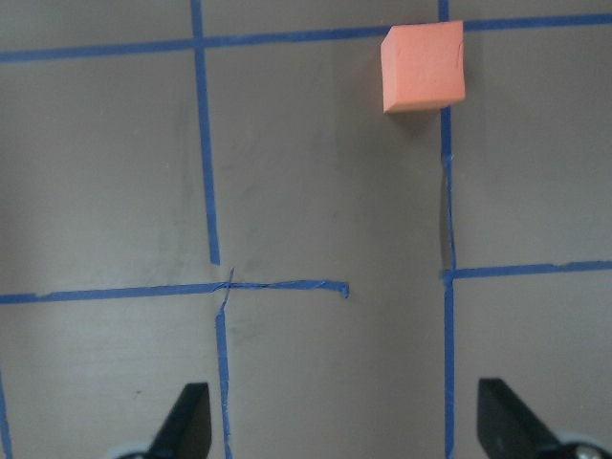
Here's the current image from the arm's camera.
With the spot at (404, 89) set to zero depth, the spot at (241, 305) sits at 8.7 centimetres.
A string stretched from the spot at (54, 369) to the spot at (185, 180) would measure 24.9 centimetres.
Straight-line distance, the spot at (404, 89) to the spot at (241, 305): 26.2 centimetres.
